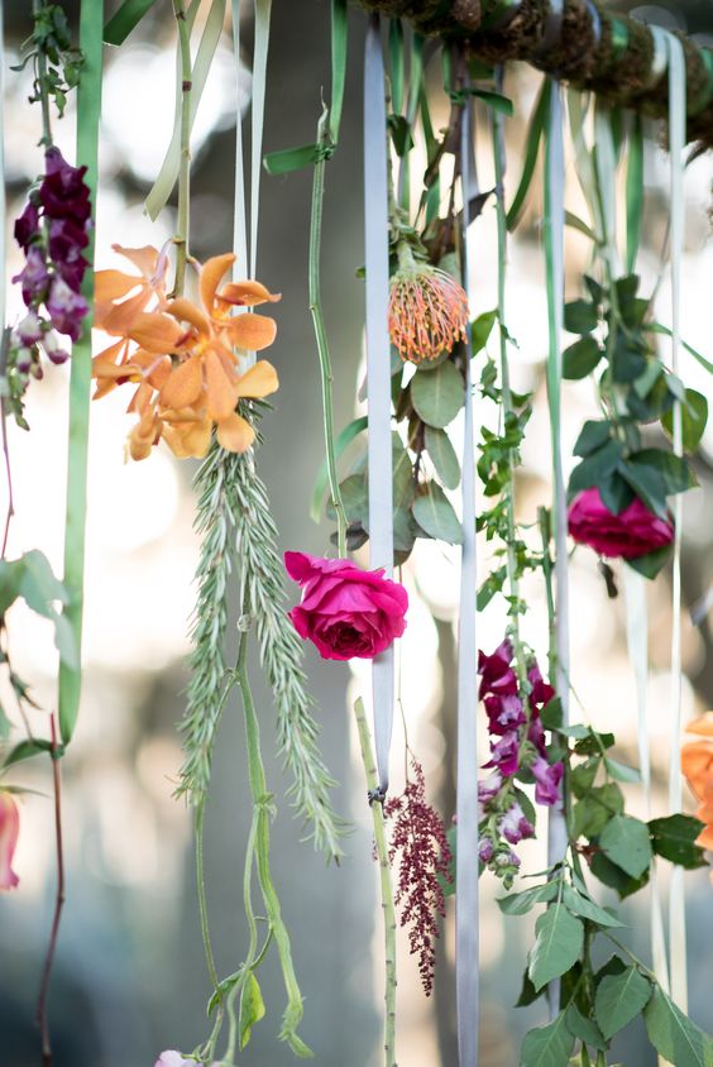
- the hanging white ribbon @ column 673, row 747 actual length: 71 cm
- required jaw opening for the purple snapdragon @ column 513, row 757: 5 cm
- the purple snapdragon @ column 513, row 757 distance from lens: 100 cm
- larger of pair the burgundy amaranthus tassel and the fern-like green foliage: the fern-like green foliage
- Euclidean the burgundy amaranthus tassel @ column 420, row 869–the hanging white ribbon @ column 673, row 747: 22 cm
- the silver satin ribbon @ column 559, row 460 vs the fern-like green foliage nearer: the fern-like green foliage
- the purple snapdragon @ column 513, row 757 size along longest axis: 16 cm
